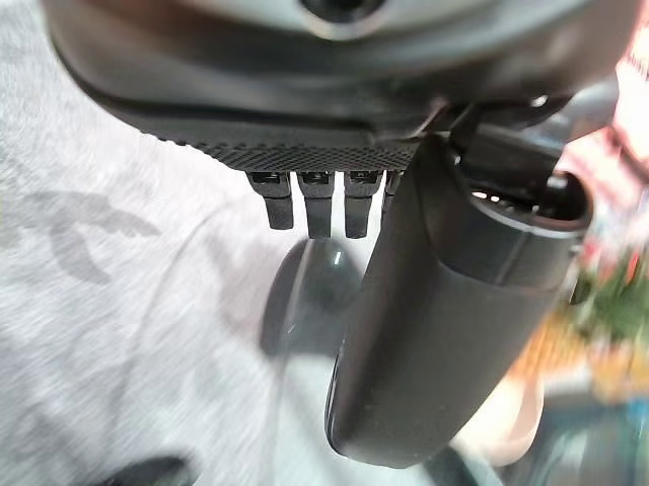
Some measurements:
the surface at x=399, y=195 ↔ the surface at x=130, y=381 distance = 555 mm
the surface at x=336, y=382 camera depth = 95 mm
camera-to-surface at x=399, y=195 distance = 62 mm
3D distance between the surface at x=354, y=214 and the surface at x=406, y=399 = 93 mm
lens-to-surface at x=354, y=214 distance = 149 mm
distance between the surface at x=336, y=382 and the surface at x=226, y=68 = 84 mm
